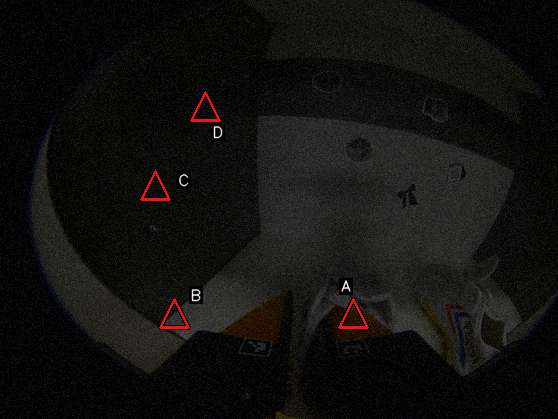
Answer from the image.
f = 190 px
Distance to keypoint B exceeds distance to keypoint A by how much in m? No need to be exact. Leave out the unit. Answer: 0.05
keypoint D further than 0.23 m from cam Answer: no
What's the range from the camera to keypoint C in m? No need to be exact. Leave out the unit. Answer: 0.12
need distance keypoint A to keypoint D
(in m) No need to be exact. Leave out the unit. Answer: 0.23
